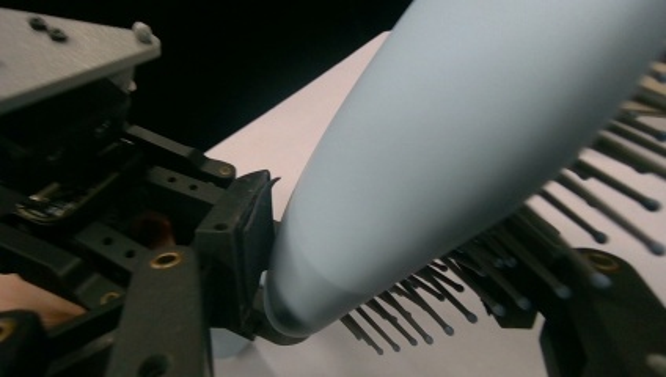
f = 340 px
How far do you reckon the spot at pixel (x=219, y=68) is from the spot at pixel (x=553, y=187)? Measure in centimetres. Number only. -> 104.1
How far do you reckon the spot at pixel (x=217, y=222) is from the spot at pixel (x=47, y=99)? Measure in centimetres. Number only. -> 8.7
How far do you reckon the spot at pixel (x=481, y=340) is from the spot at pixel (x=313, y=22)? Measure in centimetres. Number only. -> 126.1
